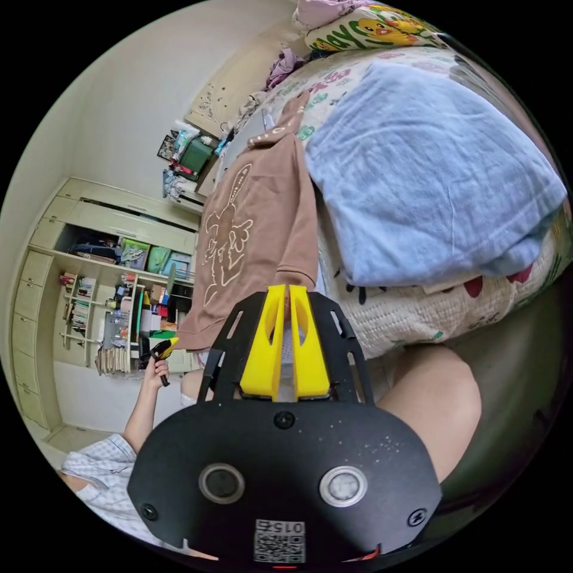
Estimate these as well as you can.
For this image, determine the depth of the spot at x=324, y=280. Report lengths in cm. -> ~23.4 cm
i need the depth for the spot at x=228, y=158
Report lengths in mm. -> ~879 mm
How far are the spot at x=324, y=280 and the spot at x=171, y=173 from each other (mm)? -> ~2172 mm
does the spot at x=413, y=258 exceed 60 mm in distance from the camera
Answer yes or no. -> Yes
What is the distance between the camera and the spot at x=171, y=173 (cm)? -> ~134.8 cm
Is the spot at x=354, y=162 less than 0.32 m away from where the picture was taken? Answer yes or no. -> Yes
